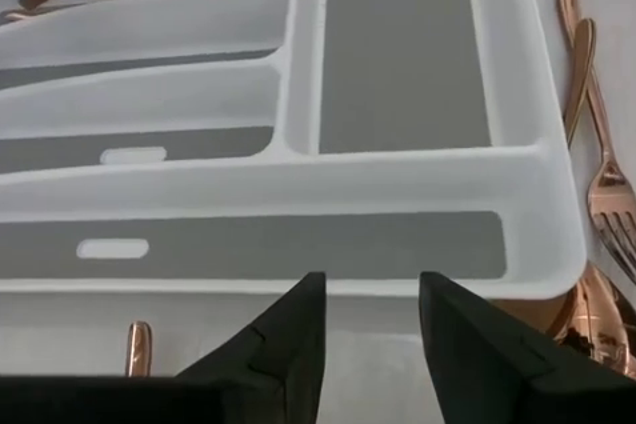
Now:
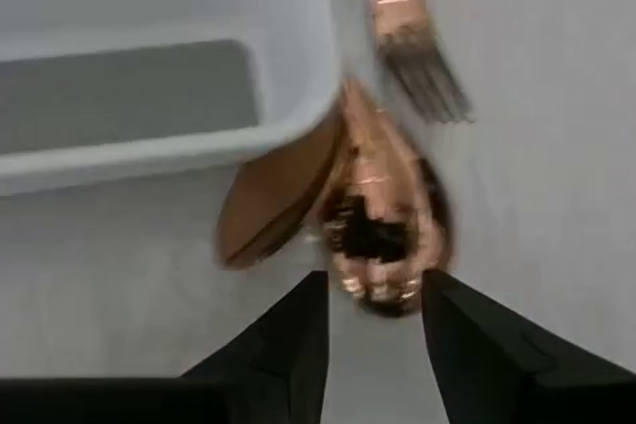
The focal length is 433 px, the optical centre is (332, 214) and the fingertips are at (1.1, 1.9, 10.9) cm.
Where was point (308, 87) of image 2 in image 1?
[563, 265]
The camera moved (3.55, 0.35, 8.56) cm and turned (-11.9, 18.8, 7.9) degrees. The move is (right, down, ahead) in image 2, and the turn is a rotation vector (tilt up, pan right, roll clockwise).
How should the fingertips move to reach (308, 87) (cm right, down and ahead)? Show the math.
In image 1: (563, 265)
Lens distortion: small
Without the rotation = (563, 265) rotated by (11.9, -18.8, -7.9) degrees = (402, 154)
Parallax in x = 402 - 308 = 94 px
Pixels from centre = 402 - 332 = 70 px
Depth = (focal length * move right - pixels from centre * move ahead) / parallax = (433 * 3.55 - 70 * 8.56) / 94 = (1537.15 - 599.2) / 94 = 937.95 / 94 = 10.0 cm
Right of the camera = (x - centre x) * depth / focal length = (308 - 332) * 10.0 / 433 = -0.6 cm
Down from the camera = (y - centre y) * depth / focal length = (87 - 214) * 10.0 / 433 = -2.9 cm
Offset = (right, down, depth) - fingertips = (-0.6, -2.9, 10.0) - (1.1, 1.9, 10.9) = (-1.7, -4.8, -0.9) cm
Between the fingers? no
